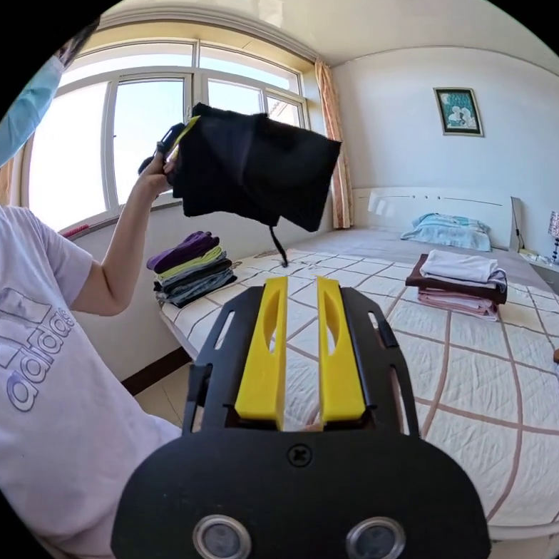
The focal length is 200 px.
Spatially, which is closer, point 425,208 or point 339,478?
point 339,478

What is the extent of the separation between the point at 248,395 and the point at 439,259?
0.761 meters

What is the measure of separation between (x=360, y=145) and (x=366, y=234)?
3.893ft

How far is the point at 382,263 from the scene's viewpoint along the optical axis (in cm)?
99.7

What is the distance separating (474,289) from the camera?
0.398 meters

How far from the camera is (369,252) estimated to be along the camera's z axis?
4.183ft

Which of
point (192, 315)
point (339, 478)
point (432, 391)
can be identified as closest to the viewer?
point (339, 478)

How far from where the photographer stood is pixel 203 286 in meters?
0.969

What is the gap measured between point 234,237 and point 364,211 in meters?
1.672

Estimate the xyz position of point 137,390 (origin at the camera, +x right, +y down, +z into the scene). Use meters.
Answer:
(-1.131, 0.790, 1.170)

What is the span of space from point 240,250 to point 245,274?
17.40 inches

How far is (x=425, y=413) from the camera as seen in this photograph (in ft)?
0.725

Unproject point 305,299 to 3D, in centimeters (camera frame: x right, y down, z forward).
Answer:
(9.4, 7.2, 71.4)

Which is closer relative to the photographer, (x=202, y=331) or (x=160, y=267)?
(x=202, y=331)

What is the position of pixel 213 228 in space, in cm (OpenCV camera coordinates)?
(-47.6, -37.1, 139.7)

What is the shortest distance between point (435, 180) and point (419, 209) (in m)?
0.384

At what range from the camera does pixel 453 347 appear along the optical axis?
13.15 inches

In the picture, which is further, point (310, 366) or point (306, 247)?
point (306, 247)

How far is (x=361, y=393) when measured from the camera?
5.7 cm

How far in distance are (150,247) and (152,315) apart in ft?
1.558

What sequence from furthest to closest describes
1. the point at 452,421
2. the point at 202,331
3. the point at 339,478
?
the point at 202,331, the point at 452,421, the point at 339,478

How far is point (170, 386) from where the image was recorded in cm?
123.5

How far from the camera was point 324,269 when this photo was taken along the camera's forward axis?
1.016 meters
